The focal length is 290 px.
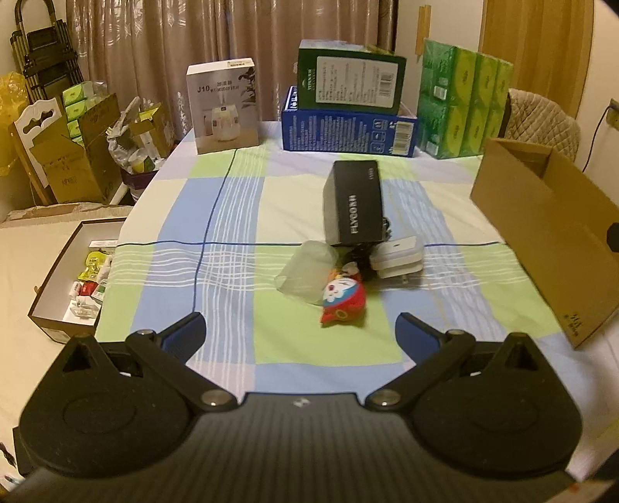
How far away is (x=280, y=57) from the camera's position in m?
1.256

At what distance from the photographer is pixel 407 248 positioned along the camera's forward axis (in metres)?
0.308

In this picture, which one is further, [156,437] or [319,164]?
[319,164]

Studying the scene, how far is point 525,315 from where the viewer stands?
0.951 feet

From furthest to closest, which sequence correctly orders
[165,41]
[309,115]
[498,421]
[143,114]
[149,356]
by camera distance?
[165,41] > [143,114] > [309,115] > [149,356] > [498,421]

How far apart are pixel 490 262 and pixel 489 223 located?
9.7cm

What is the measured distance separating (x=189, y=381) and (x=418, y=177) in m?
0.547

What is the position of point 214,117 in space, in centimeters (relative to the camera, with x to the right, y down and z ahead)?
(-17.6, -25.6, 52.1)

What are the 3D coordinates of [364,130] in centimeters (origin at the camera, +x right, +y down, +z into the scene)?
(12.5, -23.1, 53.8)

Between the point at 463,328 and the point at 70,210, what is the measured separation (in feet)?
4.248

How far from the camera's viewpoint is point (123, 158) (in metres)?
0.935

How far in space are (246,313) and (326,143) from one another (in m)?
0.397

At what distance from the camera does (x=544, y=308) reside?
29.3 centimetres

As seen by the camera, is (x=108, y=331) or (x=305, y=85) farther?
(x=305, y=85)

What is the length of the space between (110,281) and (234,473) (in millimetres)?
380

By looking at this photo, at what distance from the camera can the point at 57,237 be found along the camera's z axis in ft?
2.529

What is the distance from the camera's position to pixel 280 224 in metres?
0.410

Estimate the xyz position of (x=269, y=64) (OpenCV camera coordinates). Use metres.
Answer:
(-0.166, -0.941, 1.287)

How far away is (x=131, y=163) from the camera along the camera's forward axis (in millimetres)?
951

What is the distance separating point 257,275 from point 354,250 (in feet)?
0.399

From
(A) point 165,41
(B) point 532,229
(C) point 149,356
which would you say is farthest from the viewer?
(A) point 165,41

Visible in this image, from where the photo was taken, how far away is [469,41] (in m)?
0.561

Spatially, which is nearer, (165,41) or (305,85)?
(305,85)
